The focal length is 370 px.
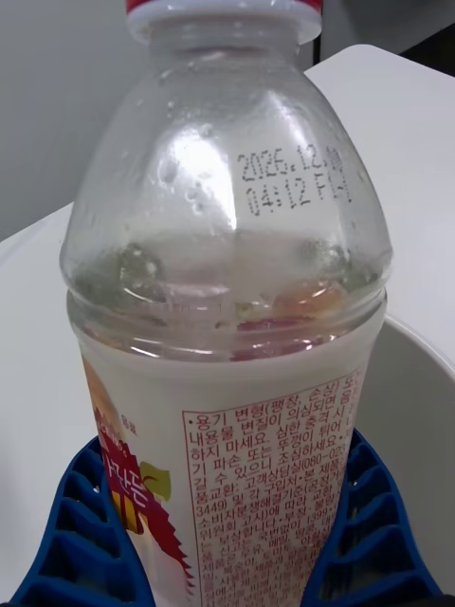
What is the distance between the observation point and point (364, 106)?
0.666 m

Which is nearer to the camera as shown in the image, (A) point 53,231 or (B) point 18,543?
(B) point 18,543

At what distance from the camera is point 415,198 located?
53.5cm

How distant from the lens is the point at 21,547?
382 millimetres

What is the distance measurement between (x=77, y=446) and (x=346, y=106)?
2.309 feet

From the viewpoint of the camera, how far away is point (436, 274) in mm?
465

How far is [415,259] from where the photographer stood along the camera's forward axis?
1.584ft

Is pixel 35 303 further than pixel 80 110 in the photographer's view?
No

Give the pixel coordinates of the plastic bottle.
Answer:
[227,313]

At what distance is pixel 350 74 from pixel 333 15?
1022 millimetres

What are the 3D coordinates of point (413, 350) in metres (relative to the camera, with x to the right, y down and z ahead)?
(0.110, 0.026, 0.214)

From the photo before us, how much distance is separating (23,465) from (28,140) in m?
0.847

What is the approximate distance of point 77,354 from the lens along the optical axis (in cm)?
50.4

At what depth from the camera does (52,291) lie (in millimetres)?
569

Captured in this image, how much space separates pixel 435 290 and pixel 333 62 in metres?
0.574

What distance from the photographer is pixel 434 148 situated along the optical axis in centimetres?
58.1

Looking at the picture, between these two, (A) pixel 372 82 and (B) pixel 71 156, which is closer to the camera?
(A) pixel 372 82

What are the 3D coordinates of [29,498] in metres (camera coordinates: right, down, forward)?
(-0.215, 0.214, 0.409)
